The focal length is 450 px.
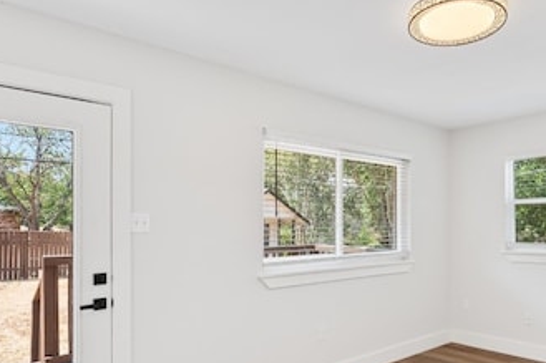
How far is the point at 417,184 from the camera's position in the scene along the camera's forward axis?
4362mm

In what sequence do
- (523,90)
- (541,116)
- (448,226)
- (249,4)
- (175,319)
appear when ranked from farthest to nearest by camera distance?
1. (448,226)
2. (541,116)
3. (523,90)
4. (175,319)
5. (249,4)

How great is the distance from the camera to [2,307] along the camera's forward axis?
7.40ft

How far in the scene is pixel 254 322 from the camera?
10.2 feet

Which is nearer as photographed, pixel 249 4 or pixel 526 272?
pixel 249 4

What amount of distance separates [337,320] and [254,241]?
3.49ft

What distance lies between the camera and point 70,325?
242 centimetres

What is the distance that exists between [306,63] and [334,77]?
0.32 meters

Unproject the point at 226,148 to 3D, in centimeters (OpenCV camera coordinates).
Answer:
(-28, -20, 310)

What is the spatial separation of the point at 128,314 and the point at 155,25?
5.20 ft

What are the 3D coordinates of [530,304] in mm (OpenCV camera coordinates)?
(2454, 1165, 3857)

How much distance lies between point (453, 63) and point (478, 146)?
6.09 ft

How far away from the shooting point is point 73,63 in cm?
261

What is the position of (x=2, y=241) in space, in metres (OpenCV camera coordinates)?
(-1.25, 0.30, 2.29)

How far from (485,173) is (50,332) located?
393 centimetres

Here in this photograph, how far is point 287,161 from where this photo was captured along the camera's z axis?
354 cm

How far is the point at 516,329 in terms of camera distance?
3940mm

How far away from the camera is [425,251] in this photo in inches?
172

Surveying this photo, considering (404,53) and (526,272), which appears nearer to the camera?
(404,53)

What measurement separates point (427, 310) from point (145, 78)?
3374mm

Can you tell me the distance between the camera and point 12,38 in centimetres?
246

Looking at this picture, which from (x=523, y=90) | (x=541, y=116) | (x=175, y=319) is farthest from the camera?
(x=541, y=116)
